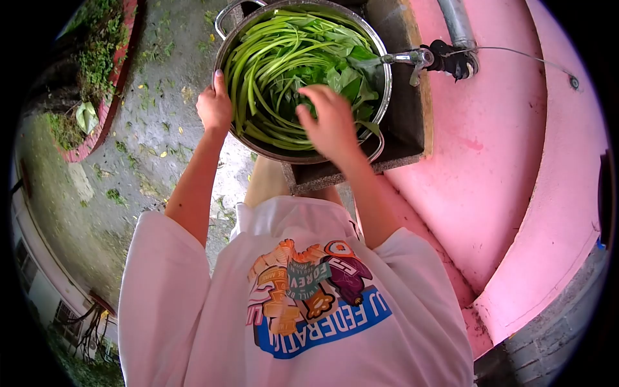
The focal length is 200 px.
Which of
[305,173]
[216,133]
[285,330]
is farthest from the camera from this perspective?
[305,173]

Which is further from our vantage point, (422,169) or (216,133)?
(422,169)

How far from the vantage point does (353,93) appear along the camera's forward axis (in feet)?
1.118

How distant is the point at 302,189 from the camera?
1.777 feet

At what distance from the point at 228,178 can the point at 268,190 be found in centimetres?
85.6

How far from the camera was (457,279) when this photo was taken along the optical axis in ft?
1.490

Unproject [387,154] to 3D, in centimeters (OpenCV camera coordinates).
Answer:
(23.1, -13.4, 56.0)

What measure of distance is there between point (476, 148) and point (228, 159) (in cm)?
134.3

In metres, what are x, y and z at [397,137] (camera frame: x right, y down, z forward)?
(0.310, -0.223, 0.647)

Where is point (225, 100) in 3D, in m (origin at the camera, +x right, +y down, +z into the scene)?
(-0.153, -0.174, 0.296)

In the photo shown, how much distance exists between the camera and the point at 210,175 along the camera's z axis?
0.288m

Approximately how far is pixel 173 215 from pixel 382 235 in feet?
1.044

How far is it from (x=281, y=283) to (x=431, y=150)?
562mm

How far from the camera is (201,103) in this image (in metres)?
0.285

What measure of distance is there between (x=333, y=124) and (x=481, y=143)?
34.5 cm

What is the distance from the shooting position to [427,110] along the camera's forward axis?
451 mm

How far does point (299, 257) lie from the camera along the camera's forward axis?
0.301m

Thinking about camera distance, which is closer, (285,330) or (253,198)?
(285,330)

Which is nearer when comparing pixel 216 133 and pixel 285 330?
pixel 285 330

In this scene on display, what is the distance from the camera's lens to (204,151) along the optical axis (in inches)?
10.46

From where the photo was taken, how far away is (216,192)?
4.541 ft

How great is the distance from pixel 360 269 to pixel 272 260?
0.116 metres

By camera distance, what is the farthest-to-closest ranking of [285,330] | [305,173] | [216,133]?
[305,173] > [216,133] > [285,330]
